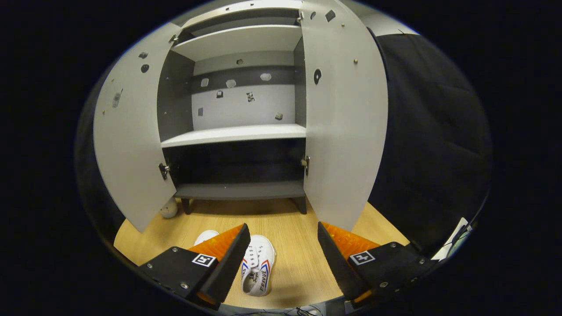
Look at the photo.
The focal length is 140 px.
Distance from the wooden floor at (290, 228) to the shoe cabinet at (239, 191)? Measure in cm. Around 21.2 centimeters
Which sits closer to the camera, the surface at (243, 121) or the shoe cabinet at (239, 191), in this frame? The shoe cabinet at (239, 191)
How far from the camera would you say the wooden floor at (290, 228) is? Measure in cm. Around 40.2 centimeters
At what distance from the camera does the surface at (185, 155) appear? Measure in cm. Around 47.5 centimeters
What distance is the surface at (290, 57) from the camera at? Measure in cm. Around 45.5 centimeters
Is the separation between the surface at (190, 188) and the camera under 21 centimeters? No
